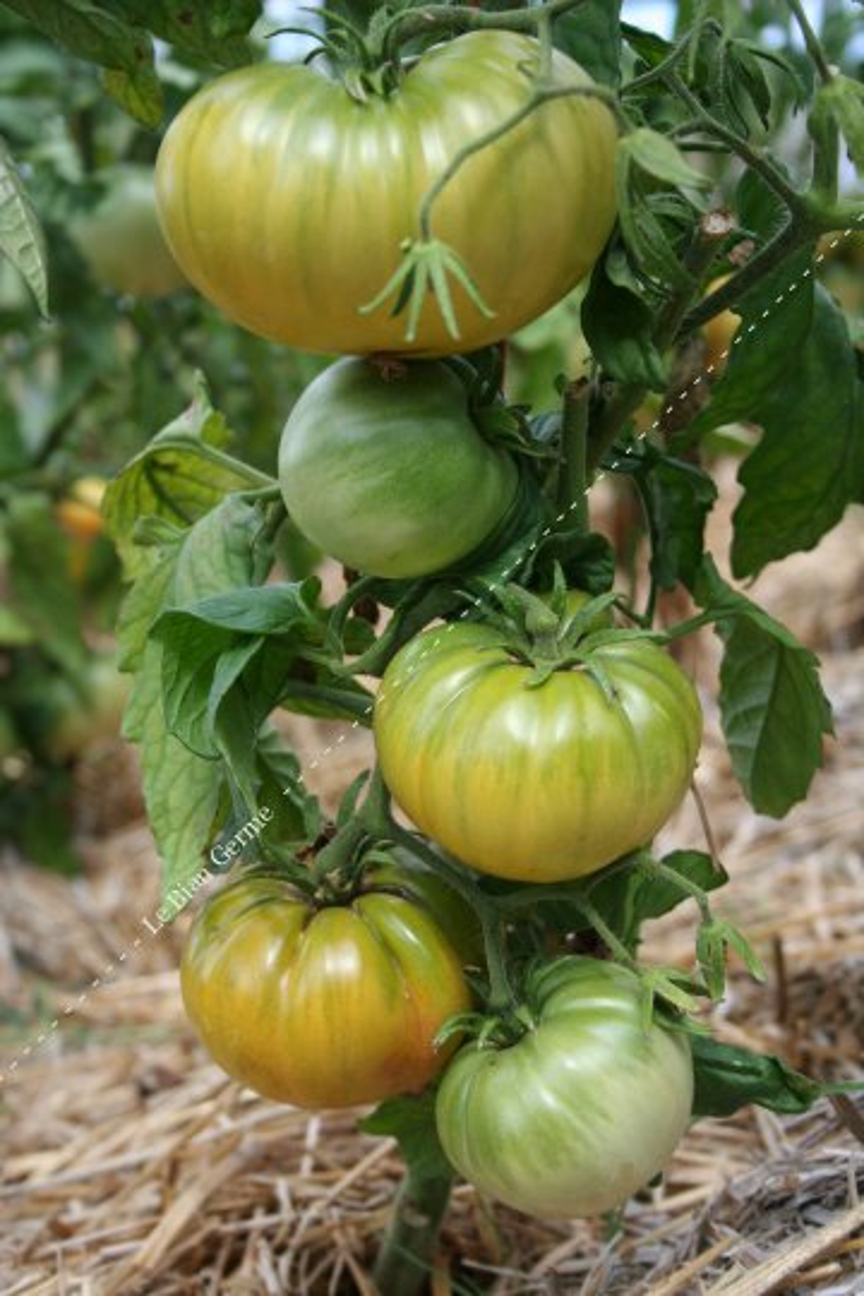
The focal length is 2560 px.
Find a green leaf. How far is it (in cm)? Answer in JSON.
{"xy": [145, 721], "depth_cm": 72.2}
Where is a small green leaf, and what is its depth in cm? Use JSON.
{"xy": [766, 699], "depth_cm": 75.4}
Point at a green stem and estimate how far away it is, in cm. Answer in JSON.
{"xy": [500, 133], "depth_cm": 57.9}
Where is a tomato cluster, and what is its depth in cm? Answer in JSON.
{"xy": [464, 685], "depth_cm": 63.1}
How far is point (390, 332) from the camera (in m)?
0.61
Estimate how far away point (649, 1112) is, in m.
0.64
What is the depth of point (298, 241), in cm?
59.8
